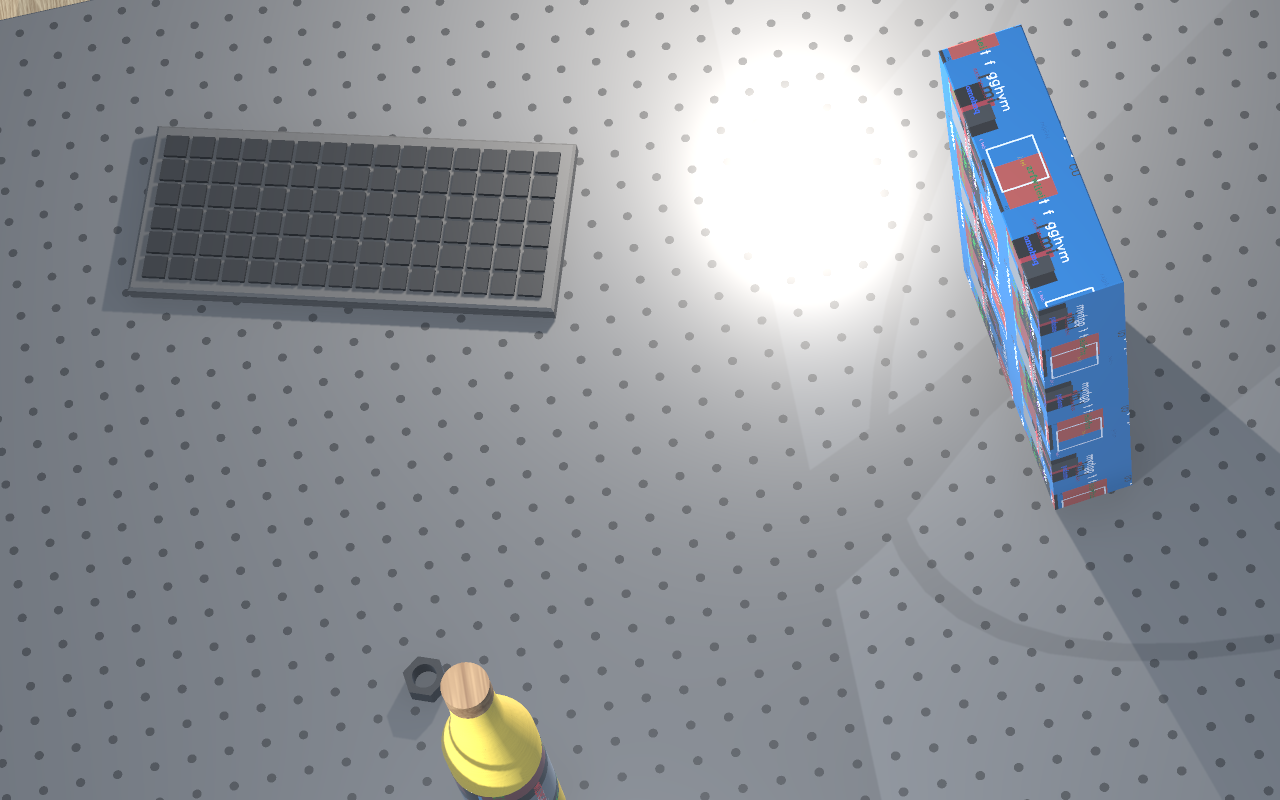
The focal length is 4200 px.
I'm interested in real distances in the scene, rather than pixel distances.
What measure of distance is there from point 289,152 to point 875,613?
540 millimetres

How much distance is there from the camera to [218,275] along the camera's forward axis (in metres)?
2.91

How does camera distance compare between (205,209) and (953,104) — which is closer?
(953,104)

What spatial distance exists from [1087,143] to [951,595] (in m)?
0.35

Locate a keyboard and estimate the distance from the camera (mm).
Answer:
[355,221], 2911 mm

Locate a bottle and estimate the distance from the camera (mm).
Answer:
(493,742), 2568 mm

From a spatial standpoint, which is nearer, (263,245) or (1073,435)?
(1073,435)

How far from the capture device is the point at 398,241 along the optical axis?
2.90m

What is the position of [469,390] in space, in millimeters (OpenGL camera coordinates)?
(-116, 6, -2864)

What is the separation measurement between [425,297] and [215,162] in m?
0.19

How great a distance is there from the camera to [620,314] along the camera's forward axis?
2874 mm

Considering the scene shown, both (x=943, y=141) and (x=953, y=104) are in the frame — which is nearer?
(x=953, y=104)

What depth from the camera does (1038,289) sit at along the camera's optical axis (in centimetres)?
250.7

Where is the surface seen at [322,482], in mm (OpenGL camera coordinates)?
(-215, -56, -2848)

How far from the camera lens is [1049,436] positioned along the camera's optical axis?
2667 millimetres

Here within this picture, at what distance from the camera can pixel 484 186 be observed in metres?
2.91

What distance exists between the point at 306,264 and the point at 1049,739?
0.62 metres

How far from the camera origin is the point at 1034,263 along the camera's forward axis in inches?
98.98

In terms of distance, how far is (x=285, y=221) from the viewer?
291.8cm
